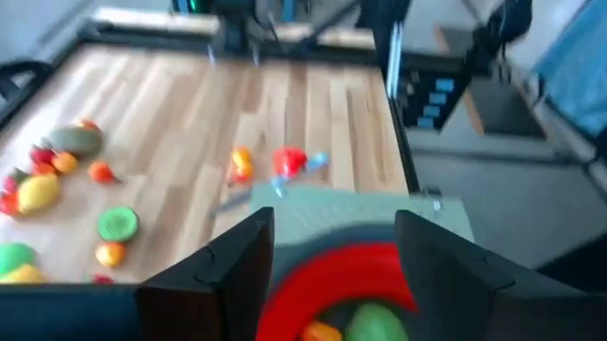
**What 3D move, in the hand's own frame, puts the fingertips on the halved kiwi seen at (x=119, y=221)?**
26.9 cm left / 15.1 cm down / 27.6 cm forward

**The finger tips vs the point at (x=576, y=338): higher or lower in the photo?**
higher

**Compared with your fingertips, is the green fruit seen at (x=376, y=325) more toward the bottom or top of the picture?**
bottom

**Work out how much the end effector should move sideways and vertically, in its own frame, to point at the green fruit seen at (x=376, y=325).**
4.2 cm right / 12.7 cm down

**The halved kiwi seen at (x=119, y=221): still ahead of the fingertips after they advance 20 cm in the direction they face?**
yes

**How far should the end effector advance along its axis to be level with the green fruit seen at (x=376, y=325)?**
approx. 7.7 cm

